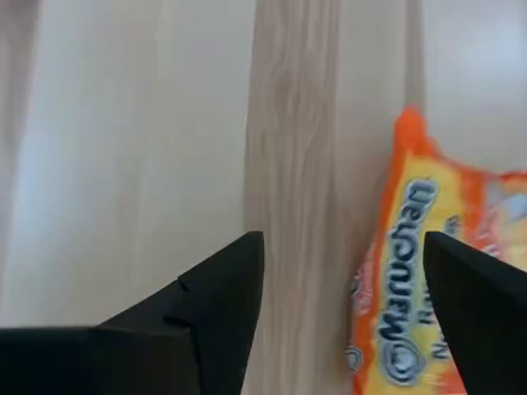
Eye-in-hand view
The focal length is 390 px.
**Looking down the gripper's axis, how far ahead of the tips is the propped orange packet at (490, 209), in cm?**
Roughly 8 centimeters

**Where is the propped orange packet at (490, 209) left-right relative to the gripper fingers, and how far, in cm?**
8 centimeters right

